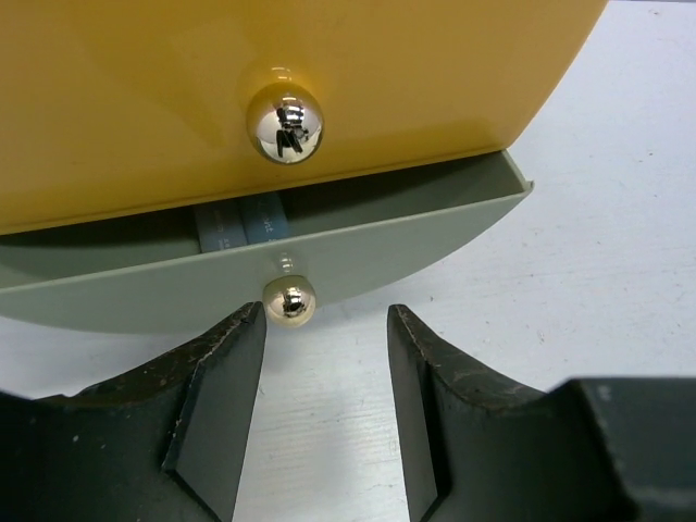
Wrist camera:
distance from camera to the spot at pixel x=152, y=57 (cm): 9.6
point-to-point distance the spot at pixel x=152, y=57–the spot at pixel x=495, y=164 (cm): 14.3
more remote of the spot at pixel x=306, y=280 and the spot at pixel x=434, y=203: spot at pixel x=434, y=203
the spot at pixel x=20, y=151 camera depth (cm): 10.8
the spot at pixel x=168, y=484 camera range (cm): 7.2
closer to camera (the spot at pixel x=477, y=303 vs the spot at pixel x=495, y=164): spot at pixel x=495, y=164
